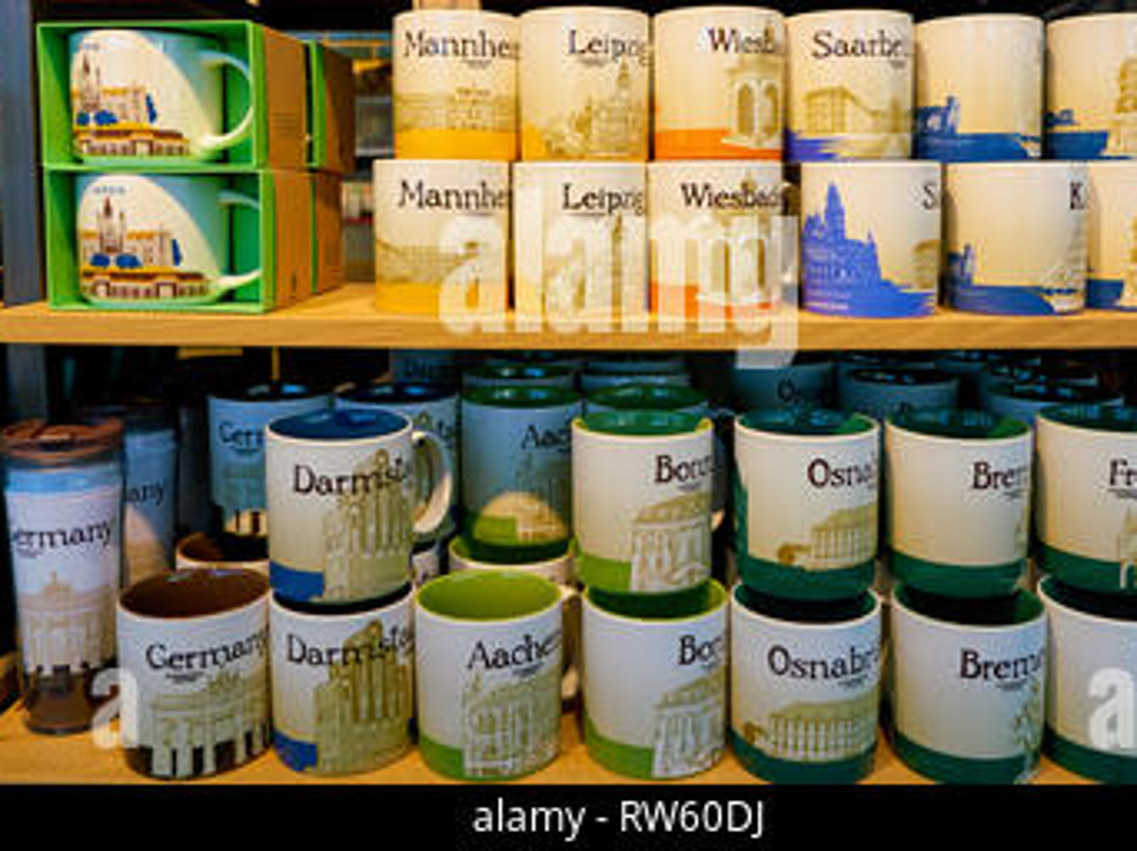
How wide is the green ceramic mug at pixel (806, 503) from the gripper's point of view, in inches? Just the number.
4.3

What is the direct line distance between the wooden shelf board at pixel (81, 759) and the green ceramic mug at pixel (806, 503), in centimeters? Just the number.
45.0

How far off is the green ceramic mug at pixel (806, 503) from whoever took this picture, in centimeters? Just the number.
75.2

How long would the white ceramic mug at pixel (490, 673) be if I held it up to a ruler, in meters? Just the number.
0.118

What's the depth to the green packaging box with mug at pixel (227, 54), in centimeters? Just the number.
78.3

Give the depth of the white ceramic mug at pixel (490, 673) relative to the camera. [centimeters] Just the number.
73.7

